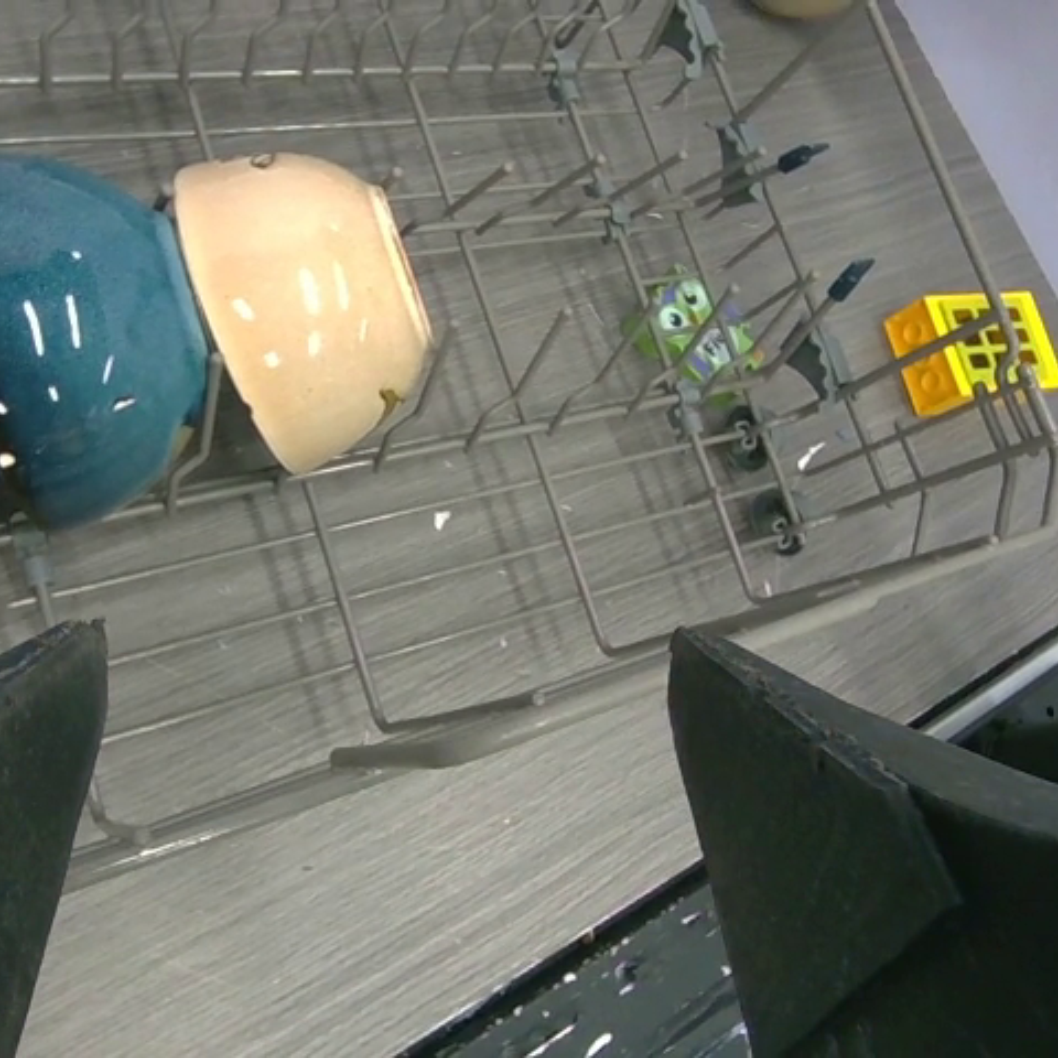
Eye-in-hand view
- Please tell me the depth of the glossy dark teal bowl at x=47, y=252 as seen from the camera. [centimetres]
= 26.6
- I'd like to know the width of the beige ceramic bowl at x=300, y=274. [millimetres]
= 69
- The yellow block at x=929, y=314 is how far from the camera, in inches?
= 22.0
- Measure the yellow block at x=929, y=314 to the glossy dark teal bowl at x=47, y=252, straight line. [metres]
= 0.507
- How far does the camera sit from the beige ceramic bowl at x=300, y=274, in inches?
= 12.0
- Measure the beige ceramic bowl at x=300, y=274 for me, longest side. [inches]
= 3.9
